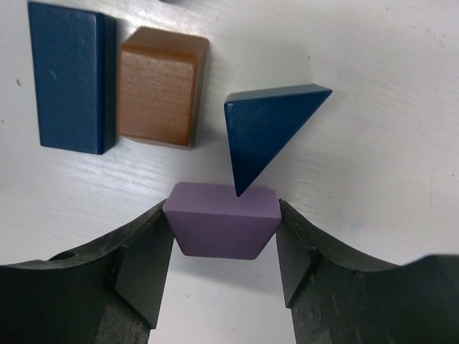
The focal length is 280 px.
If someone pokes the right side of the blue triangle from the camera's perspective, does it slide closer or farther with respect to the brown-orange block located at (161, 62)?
Closer
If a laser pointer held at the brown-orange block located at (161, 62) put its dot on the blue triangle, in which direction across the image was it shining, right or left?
Right
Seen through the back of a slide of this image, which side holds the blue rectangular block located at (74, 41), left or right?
Right
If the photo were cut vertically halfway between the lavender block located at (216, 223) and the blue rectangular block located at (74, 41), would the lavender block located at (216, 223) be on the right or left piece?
Right
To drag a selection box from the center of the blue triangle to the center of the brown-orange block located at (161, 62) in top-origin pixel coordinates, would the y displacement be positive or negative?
Negative
